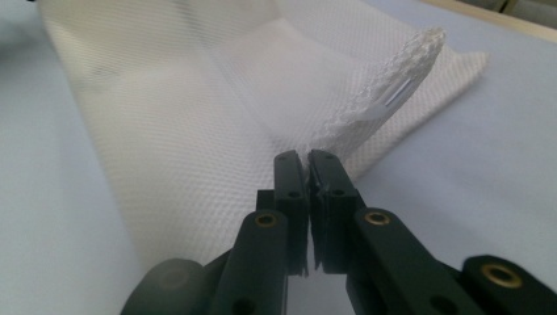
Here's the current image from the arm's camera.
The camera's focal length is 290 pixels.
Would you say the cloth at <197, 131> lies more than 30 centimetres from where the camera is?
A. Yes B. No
B
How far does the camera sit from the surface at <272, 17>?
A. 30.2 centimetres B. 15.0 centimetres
A
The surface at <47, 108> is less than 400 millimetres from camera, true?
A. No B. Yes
B
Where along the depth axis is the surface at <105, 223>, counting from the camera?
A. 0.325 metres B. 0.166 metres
B
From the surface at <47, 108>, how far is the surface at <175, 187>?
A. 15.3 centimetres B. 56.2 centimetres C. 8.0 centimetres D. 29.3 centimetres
A
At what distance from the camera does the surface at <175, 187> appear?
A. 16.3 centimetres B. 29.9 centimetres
A
